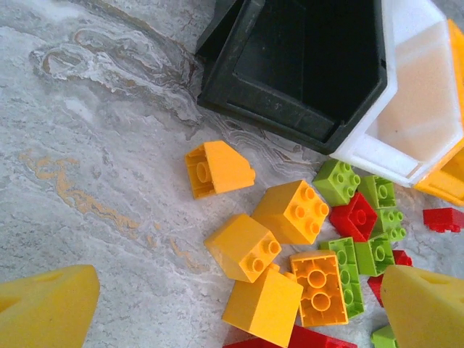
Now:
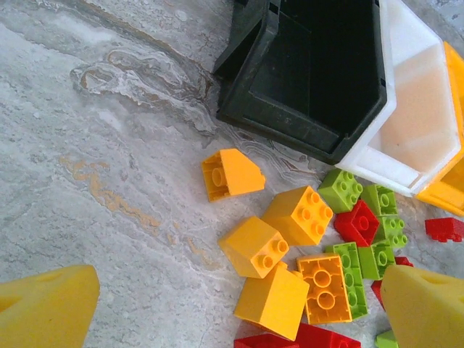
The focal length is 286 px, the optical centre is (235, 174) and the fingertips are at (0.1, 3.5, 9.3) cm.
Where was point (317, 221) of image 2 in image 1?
[311, 219]
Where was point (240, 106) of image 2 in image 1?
[223, 91]
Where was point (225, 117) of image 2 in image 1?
[208, 104]
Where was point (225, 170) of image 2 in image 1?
[210, 165]
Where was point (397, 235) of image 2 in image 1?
[396, 228]
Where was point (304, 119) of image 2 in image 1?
[297, 104]
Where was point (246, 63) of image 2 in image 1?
[230, 40]
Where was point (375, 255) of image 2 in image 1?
[372, 250]
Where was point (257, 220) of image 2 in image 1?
[247, 218]
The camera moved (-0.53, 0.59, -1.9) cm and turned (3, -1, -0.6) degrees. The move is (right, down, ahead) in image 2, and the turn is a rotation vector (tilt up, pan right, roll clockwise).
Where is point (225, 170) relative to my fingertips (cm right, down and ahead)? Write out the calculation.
Same point in image 1: (210, 165)
Lens distortion: small
Corrected for the turn = (210, 165) rotated by (-3, 1, 0.6) degrees = (215, 180)
Disparity in x = 215 − 225 = -10 px
Pixels from centre = 215 − 235 = -20 px
Depth = (focal length × move right − pixels from centre × move ahead) / disparity = (286 × (-0.53) − (-20) × (-1.9)) / (-10) = (-151.58 − 38) / (-10) = -189.58 / (-10) = 19.0 cm
Right of the camera = (x − centre x) × depth / focal length = (225 − 235) × 19.0 / 286 = -0.7 cm
Down from the camera = (y − centre y) × depth / focal length = (170 − 174) × 19.0 / 286 = -0.3 cm
From the fingertips = (right, down, depth) − fingertips = (-0.7, -0.3, 19.0) − (0.1, 3.5, 9.3) = (-0.8, -3.8, 9.7) cm
If I closed now, would that point be between the fingertips? no
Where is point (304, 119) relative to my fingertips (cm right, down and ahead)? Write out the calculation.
Same point in image 1: (297, 104)
Lens distortion: small
Corrected for the turn = (297, 104) rotated by (-3, 1, 0.6) degrees = (302, 120)
Disparity in x = 302 − 304 = -2 px, too small to triangulate
Depth by eye ≈ 22.1 cm
Right of the camera = (x − centre x) × depth / focal length = (304 − 235) × 22.1 / 286 = 5.3 cm
Down from the camera = (y − centre y) × depth / focal length = (119 − 174) × 22.1 / 286 = -4.2 cm
From the fingertips = (right, down, depth) − fingertips = (5.3, -4.2, 22.1) − (0.1, 3.5, 9.3) = (5.2, -7.7, 12.8) cm
If I closed now, would that point be between the fingertips? no
